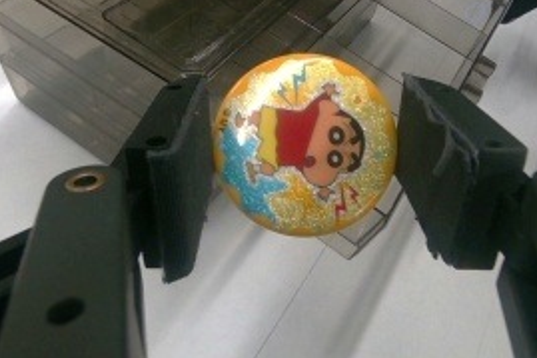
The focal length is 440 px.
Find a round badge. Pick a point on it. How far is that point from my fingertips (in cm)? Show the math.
Where the fingertips would meet: at (294, 133), depth ≈ 10.8 cm
Round badge: at (306, 127), depth ≈ 9.1 cm
Forward = object depth − fingertip depth = 9.1 − 10.8 = -1.7 cm
Right of the fingertips ≈ 0.2 cm
Down from the fingertips ≈ -0.1 cm
Straight-line distance = √(forward² + right² + down²) = √((-1.7)² + 0.2² + (-0.1)²) = 1.7 cm
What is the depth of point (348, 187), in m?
0.090
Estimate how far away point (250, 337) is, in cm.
20.4
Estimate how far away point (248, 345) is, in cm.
20.2
